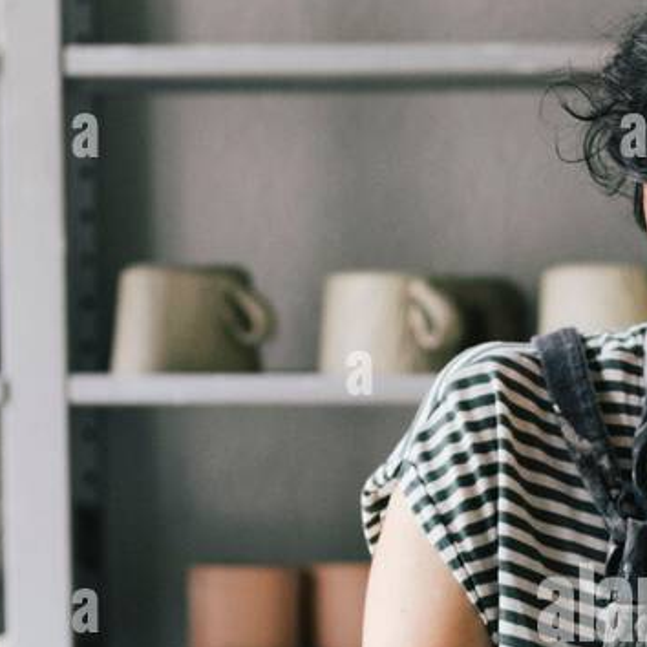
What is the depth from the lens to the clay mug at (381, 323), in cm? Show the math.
Opposite edges: (319, 330), (463, 330)
Actual span across the view: about 14.7 cm
Span in pixels = 463 - 319 = 144 px
Focal length: about 2590 px
Distance from the camera = focal length * actual span / span in pixels = 2590 * 14.7 / 144 = 264.4 cm
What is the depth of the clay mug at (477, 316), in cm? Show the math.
Opposite edges: (434, 288), (523, 289)
Actual span across the view: about 9.3 cm
Span in pixels = sqrt((523 - 434)^2 + (289 - 288)^2) = 89 px
Distance from the camera = focal length * actual span / span in pixels = 2590 * 9.3 / 89 = 270.6 cm
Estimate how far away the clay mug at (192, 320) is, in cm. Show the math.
Opposite edges: (112, 322), (275, 322)
Actual span across the view: about 16.7 cm
Span in pixels = 275 - 112 = 163 px
Distance from the camera = focal length * actual span / span in pixels = 2590 * 16.7 / 163 = 265.4 cm
